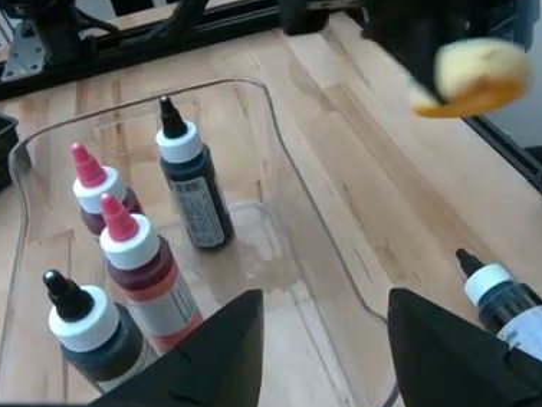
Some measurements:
[request] In the left-right direction, how far is the donut from the fingers (centimetres)? Digits only. Count left as positive.
[reply] -10.4
[request] Check the wrist cam and decide if the hand goes up or down to aim at the donut.
[reply] up
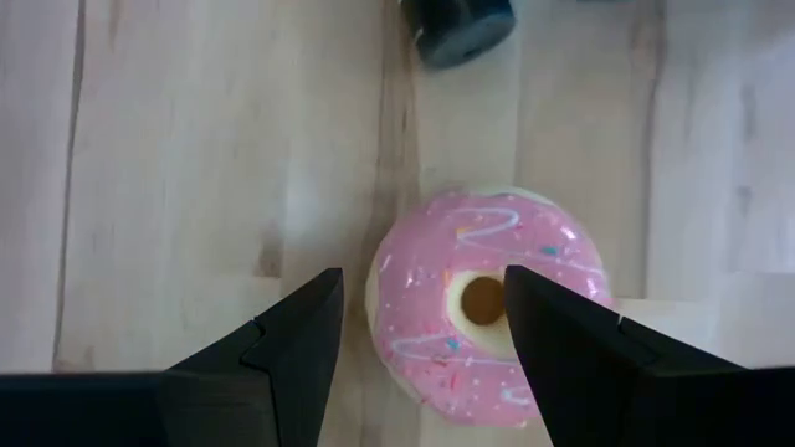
[request] In the left-right direction, how far is the pink frosted donut from the fingers (centimetres)? Digits only. Positive means left.
[reply] -2.2
[request] Check the wrist cam and decide if the hand goes up or down to aim at the pink frosted donut.
[reply] down
